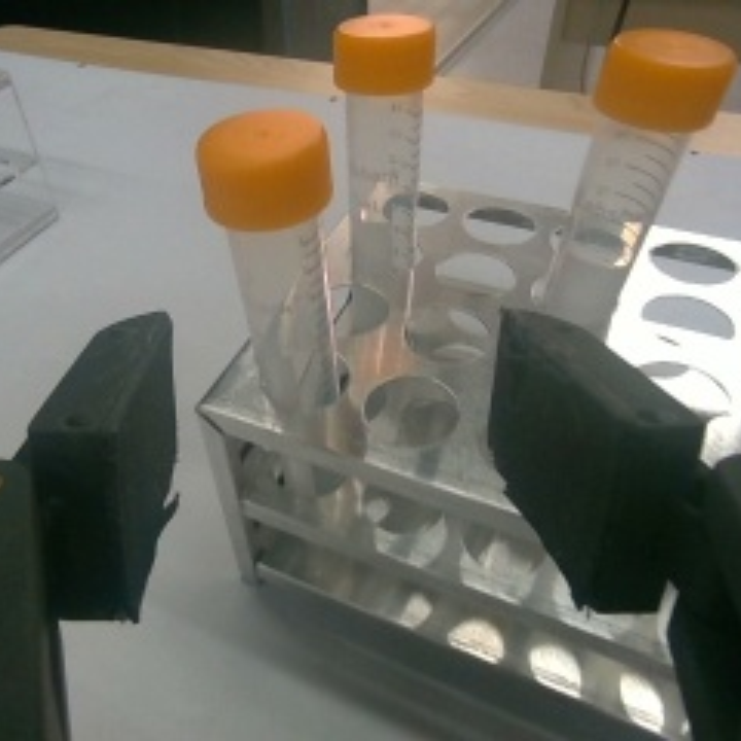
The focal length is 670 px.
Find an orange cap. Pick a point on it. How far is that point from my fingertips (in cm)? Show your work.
Where the fingertips would meet: pixel (339, 409), depth ≈ 11.2 cm
Orange cap: pixel (665, 72), depth ≈ 11.1 cm
Forward = object depth − fingertip depth = 11.1 − 11.2 = -0.1 cm
Right of the fingertips ≈ 5.4 cm
Down from the fingertips ≈ -5.6 cm
Straight-line distance = √(forward² + right² + down²) = √((-0.1)² + 5.4² + (-5.6)²) = 7.8 cm
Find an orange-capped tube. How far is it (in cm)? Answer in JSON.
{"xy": [260, 149], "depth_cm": 10.1}
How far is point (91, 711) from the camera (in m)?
0.166
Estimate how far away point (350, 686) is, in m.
0.167
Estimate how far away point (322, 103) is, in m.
0.408
